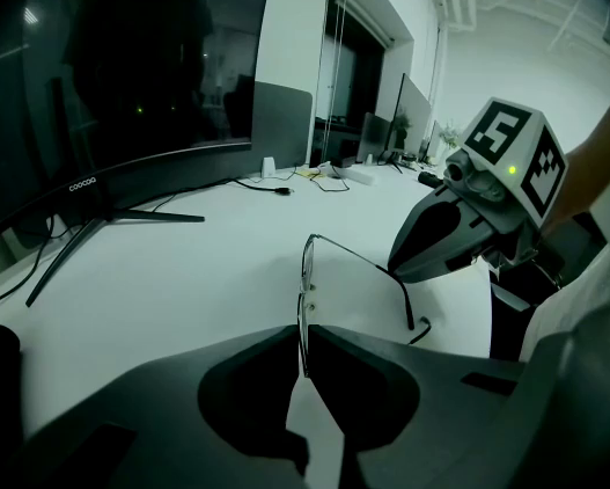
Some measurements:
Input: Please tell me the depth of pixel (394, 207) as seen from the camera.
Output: 16.7 in
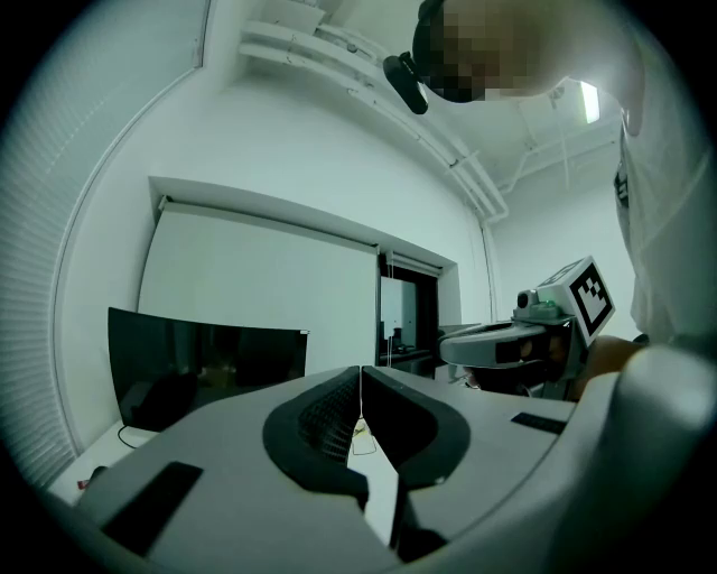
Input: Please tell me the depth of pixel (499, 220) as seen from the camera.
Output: 87.0 in
